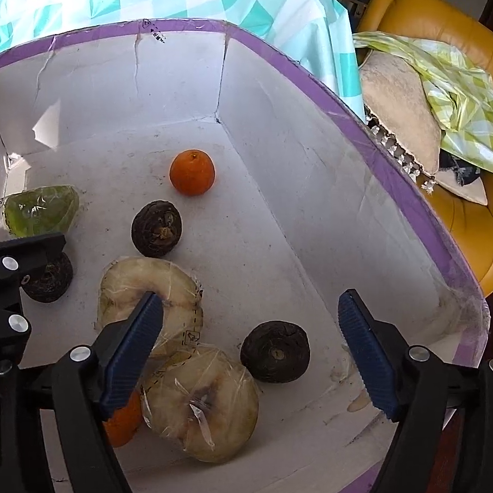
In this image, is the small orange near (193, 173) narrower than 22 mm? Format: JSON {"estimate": false}
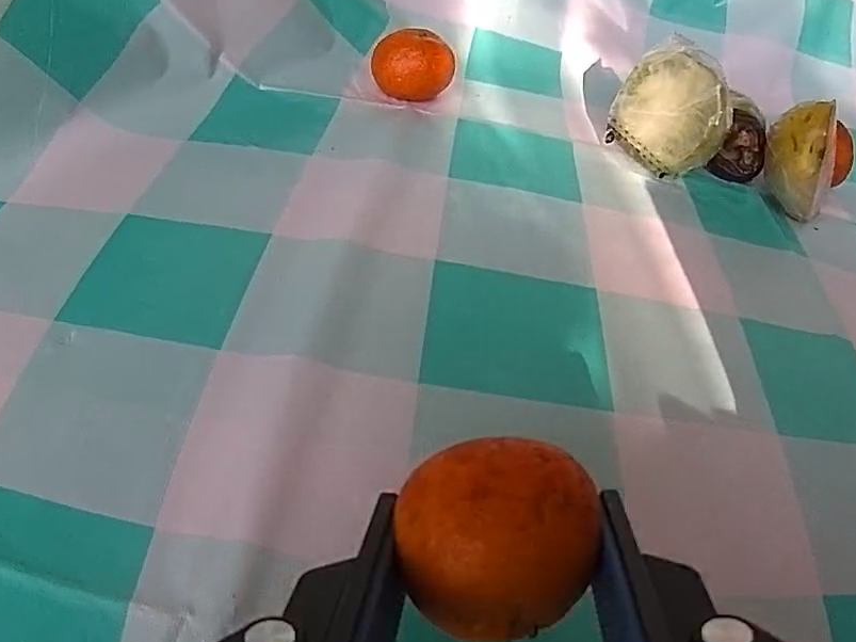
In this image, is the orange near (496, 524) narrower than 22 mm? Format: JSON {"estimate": false}
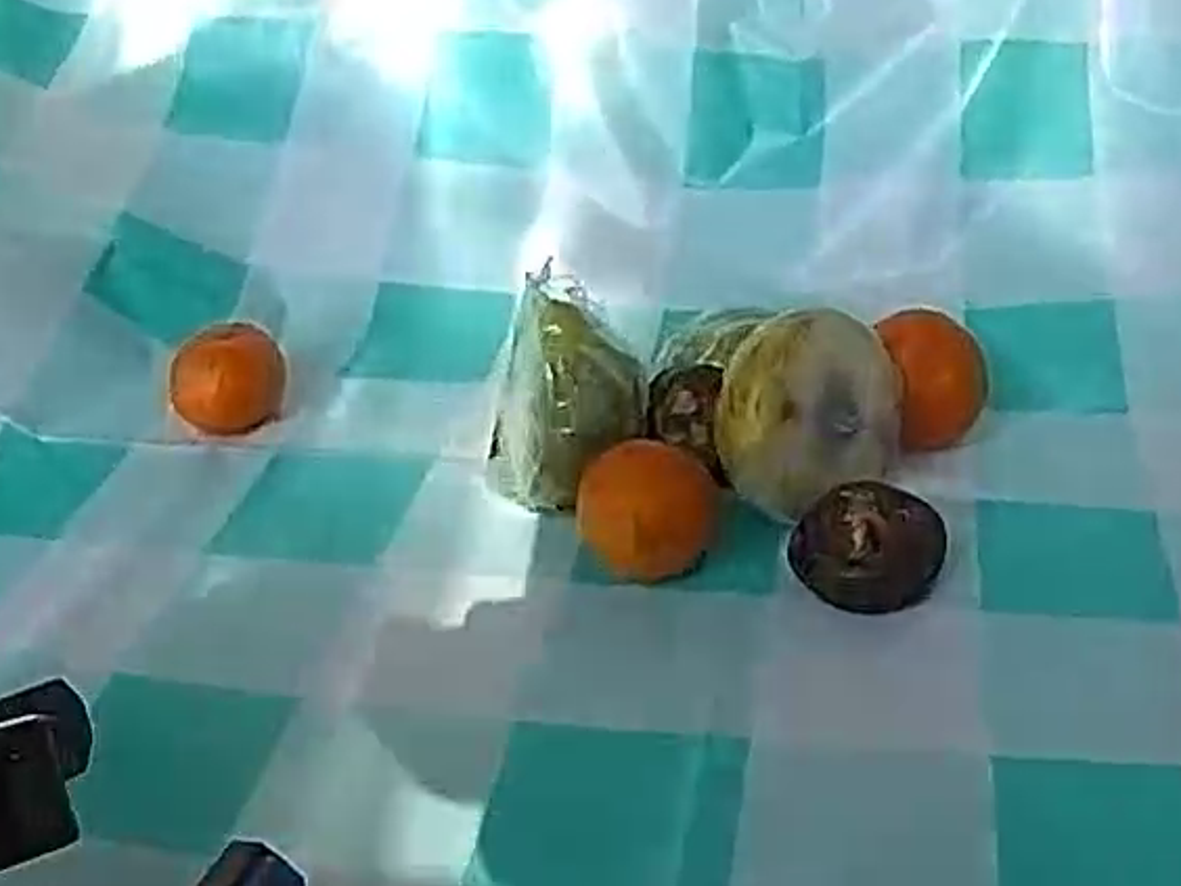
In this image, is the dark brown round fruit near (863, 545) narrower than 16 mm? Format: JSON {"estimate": false}
